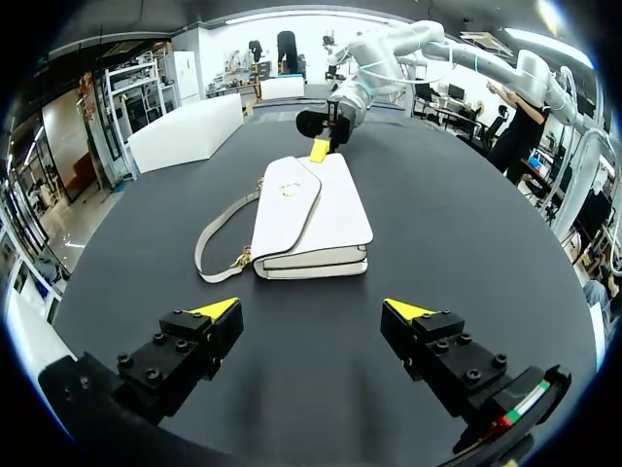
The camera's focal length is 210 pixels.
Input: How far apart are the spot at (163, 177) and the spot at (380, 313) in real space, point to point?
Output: Roughly 62.9 cm.
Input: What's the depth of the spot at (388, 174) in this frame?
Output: Roughly 43.5 cm.
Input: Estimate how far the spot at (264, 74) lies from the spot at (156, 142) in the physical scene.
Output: Roughly 524.0 cm.
